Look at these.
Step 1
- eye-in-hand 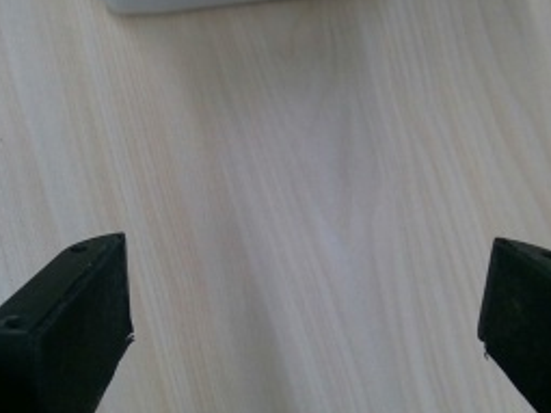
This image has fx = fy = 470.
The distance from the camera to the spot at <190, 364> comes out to 0.216 m.
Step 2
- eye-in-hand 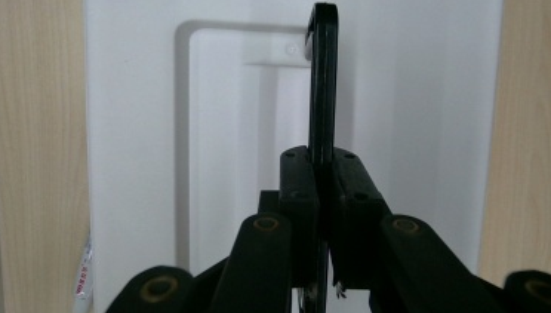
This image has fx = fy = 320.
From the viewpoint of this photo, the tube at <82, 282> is 0.271 m away.
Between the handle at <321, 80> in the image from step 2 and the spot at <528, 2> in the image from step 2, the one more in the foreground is the handle at <321, 80> in the image from step 2.
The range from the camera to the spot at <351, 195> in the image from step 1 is 0.243 m.
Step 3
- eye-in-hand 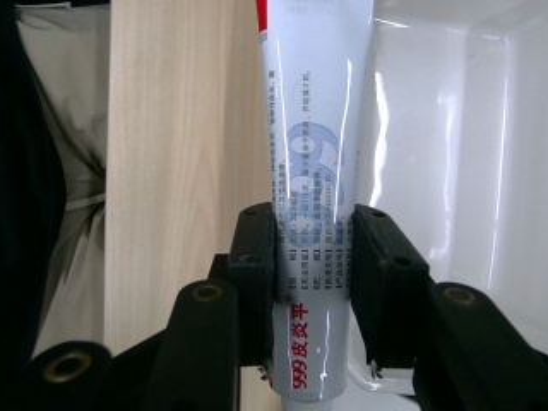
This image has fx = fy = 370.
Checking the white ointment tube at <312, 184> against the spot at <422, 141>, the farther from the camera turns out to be the spot at <422, 141>.
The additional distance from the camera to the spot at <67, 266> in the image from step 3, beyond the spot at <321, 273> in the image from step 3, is 0.253 m.
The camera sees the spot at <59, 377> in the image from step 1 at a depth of 0.068 m.
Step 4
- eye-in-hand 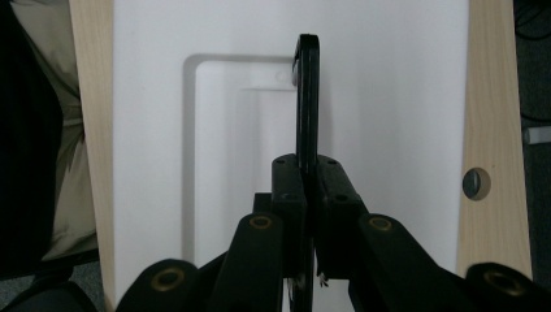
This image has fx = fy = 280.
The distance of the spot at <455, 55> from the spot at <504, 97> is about 0.353 m.
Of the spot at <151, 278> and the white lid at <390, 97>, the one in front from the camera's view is the spot at <151, 278>.
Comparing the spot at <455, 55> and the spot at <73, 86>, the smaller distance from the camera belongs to the spot at <455, 55>.
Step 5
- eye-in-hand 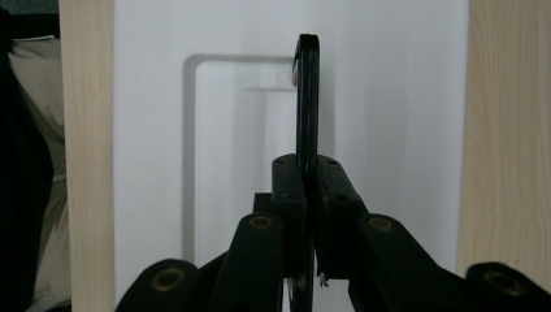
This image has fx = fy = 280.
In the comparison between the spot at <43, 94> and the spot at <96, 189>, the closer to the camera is the spot at <96, 189>.
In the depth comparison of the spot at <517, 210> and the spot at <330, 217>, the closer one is the spot at <330, 217>.
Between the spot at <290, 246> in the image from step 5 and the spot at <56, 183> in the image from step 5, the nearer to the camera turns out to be the spot at <290, 246> in the image from step 5.
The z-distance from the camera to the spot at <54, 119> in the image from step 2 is 0.264 m.
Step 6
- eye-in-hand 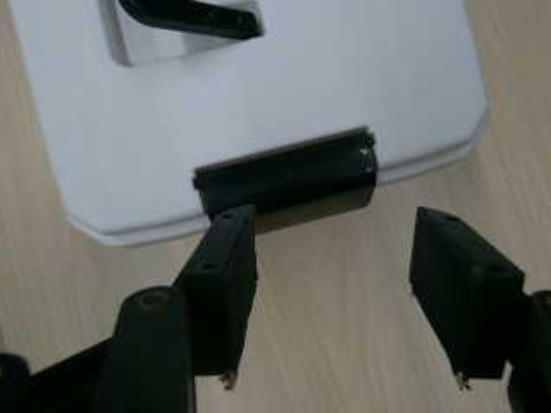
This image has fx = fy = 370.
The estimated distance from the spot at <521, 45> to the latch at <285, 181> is 0.276 m.
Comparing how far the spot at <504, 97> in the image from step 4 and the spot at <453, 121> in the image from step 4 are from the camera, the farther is the spot at <504, 97> in the image from step 4.
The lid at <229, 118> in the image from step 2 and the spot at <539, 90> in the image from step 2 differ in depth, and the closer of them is the lid at <229, 118> in the image from step 2.
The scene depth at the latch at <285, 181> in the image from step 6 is 0.142 m.
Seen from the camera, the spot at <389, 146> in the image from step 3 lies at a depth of 0.293 m.
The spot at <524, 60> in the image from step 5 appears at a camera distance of 0.367 m.
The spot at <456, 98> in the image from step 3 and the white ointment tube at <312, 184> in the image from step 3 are 0.262 m apart.
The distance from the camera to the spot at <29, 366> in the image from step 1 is 0.062 m.
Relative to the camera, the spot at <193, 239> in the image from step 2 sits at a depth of 0.123 m.
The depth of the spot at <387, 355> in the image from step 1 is 0.244 m.
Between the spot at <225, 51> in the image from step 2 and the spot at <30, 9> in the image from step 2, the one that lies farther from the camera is the spot at <30, 9> in the image from step 2.
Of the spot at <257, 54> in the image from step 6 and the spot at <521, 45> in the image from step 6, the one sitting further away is the spot at <521, 45> in the image from step 6.
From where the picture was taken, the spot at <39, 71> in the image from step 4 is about 0.374 m away.
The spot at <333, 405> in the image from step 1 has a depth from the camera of 0.234 m.
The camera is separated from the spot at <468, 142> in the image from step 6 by 0.148 m.
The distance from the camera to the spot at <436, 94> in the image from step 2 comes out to 0.123 m.
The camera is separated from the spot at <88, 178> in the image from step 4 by 0.393 m.
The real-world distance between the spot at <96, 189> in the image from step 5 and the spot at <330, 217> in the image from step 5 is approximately 0.311 m.
